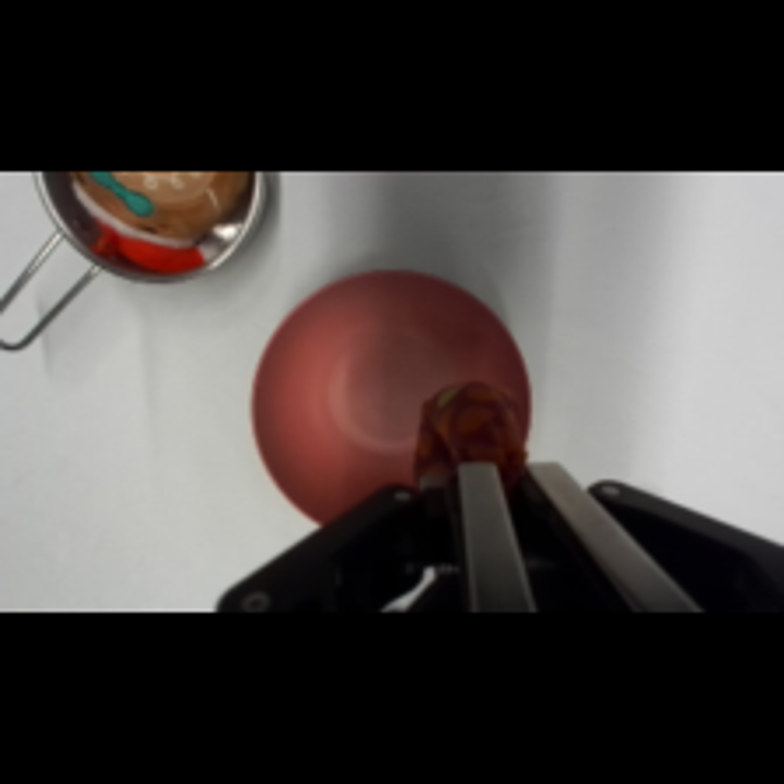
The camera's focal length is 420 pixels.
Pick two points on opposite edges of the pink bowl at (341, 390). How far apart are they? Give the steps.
Physical size ≈ 16.9 cm
Edges: (257, 437), (502, 325)
Size in the image = sqrt((502 - 257)^2 + (437 - 325)^2) = 269 px
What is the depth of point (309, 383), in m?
0.30
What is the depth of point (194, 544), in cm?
34.5
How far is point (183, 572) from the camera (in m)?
0.35
